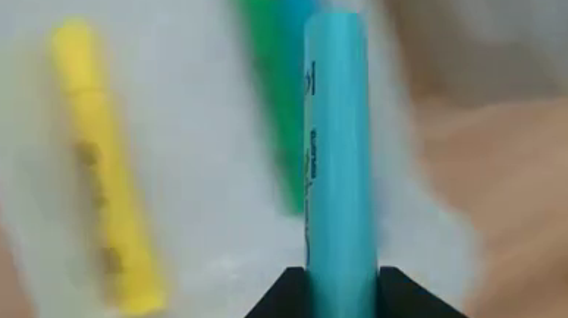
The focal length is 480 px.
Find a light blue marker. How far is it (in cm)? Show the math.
Location: (341, 179)
Endpoints: (306, 240), (374, 240)
Span in the image = 374 - 306 = 68 px
Real span ≈ 1.5 cm
Depth = focal length * real span / span in the image = 480 * 1.5 / 68 = 10.6 cm
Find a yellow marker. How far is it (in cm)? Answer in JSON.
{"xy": [109, 163], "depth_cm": 18.8}
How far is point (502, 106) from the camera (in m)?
0.262
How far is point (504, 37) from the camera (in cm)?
25.6
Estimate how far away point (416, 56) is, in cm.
24.6
